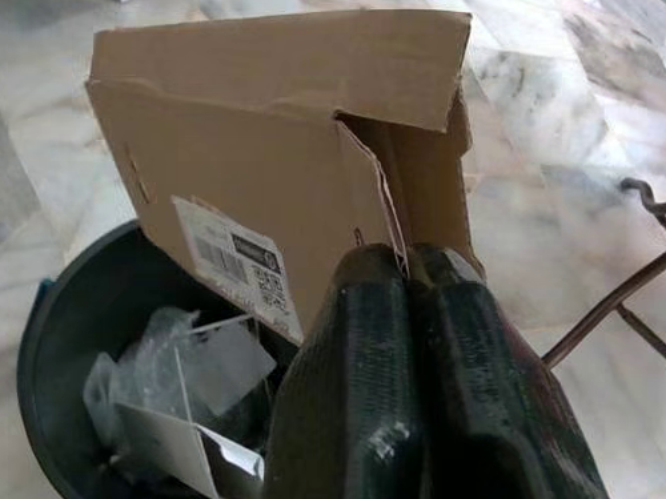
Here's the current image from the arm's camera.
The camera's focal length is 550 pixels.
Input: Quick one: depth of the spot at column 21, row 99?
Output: The depth of the spot at column 21, row 99 is 32 in.
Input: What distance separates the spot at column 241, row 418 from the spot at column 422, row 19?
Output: The actual distance between the spot at column 241, row 418 and the spot at column 422, row 19 is close to 26 in.
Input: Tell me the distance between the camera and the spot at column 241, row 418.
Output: Judging by eye, the spot at column 241, row 418 is 27 in from the camera.
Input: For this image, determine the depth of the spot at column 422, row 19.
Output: In this image, the depth of the spot at column 422, row 19 is roughly 4 in.
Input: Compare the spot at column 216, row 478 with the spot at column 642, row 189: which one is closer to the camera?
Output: Of the spot at column 642, row 189 and the spot at column 216, row 478, the one nearer the lens is the spot at column 216, row 478.
